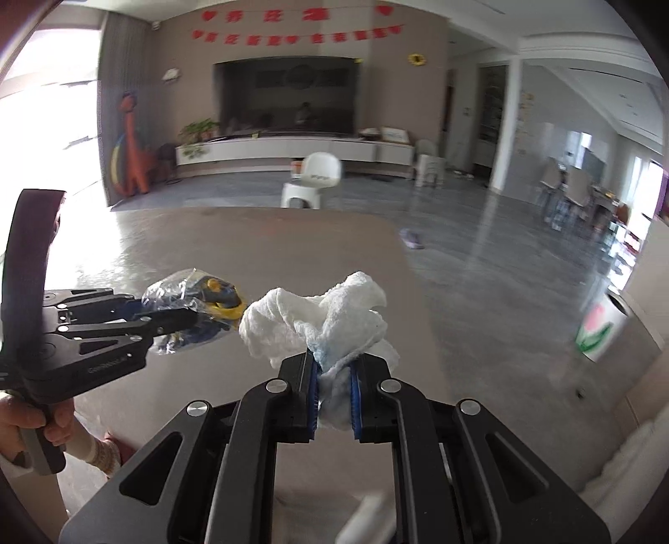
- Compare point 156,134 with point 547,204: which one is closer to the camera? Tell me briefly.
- Pretty sure it's point 156,134.
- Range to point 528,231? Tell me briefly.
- It's 1.99 m away.
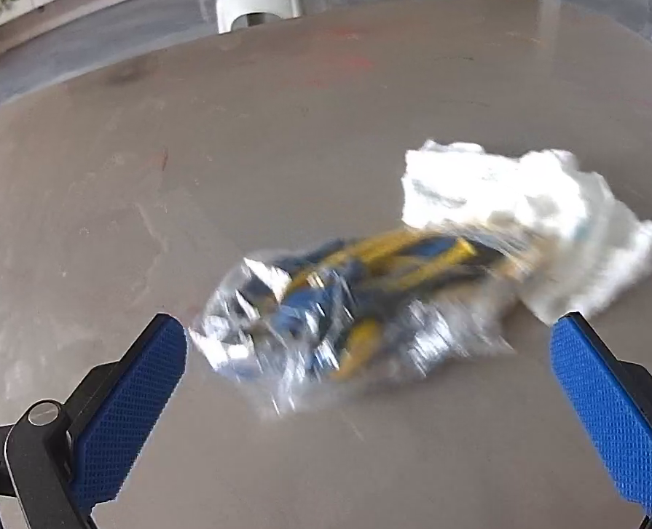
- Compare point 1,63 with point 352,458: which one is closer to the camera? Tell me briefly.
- Pretty sure it's point 352,458.
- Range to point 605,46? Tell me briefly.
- It's 0.33 m away.
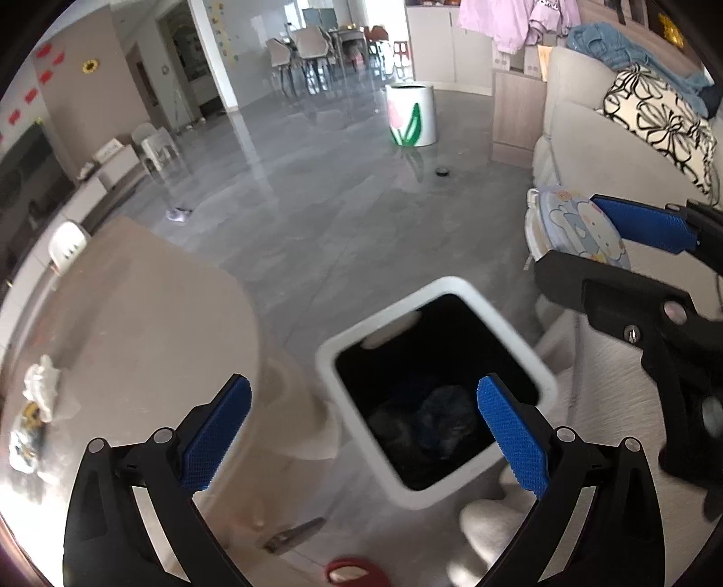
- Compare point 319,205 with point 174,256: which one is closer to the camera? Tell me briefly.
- Pretty sure it's point 174,256.
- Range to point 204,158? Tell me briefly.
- It's 1.66 m away.
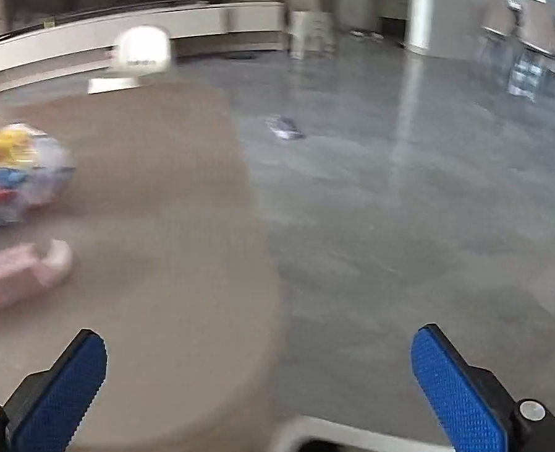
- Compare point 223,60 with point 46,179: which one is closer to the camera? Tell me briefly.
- Pretty sure it's point 46,179.
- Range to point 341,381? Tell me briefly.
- It's 0.63 m away.
